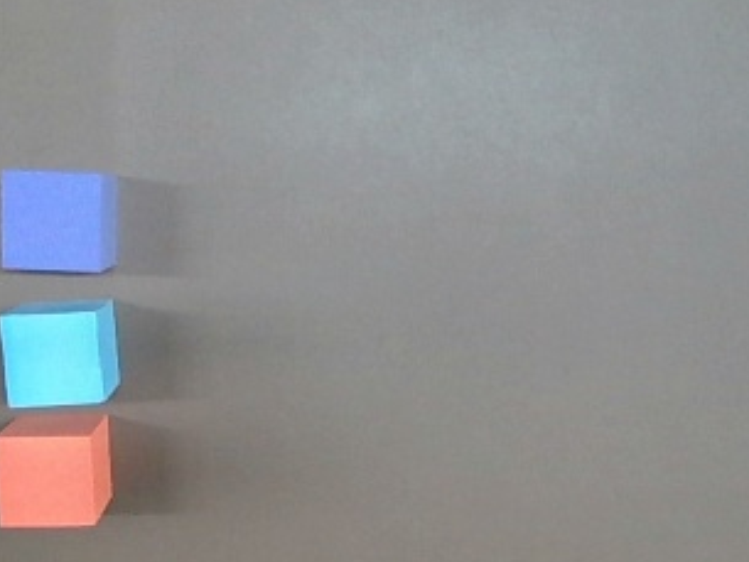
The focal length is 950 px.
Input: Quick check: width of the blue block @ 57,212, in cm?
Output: 6.9
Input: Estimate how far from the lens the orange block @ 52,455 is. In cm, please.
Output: 60.6
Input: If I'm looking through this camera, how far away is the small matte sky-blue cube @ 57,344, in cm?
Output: 59.2
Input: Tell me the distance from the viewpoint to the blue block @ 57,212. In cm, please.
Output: 57.9
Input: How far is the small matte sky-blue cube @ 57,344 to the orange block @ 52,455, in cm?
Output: 7.2
